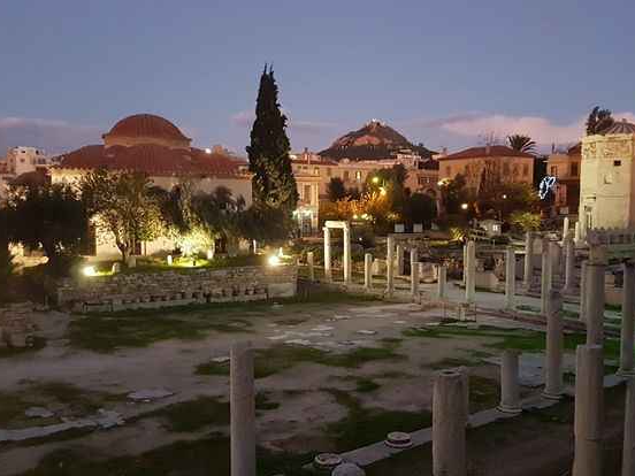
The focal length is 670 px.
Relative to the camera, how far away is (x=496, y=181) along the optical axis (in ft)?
196

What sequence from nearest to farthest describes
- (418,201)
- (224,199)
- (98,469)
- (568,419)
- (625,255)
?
(98,469), (568,419), (625,255), (224,199), (418,201)

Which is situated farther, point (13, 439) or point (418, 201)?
point (418, 201)

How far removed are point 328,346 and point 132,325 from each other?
6.92 meters

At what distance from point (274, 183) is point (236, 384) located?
27790 mm

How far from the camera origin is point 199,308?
2547cm

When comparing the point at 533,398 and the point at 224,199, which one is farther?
the point at 224,199

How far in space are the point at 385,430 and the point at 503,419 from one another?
205 centimetres

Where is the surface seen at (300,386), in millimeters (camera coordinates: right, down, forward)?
(-333, 3025, 13600)

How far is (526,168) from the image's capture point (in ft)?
229

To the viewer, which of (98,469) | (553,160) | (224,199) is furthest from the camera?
(553,160)

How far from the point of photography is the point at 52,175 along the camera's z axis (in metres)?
34.1

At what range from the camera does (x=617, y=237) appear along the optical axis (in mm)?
21564

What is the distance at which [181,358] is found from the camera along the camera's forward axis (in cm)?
1652

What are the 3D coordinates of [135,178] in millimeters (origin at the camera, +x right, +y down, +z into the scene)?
(-7384, -2405, 27627)

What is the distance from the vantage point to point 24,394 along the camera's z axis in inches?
523

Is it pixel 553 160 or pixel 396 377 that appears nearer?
pixel 396 377

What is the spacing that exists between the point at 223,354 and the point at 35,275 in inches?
445

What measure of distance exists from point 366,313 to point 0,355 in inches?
461

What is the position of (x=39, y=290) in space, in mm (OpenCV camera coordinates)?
(-9779, 1849, 24192)

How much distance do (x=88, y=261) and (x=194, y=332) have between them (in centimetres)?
999

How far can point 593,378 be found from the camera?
23.2 feet

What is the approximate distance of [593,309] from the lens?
1314 cm
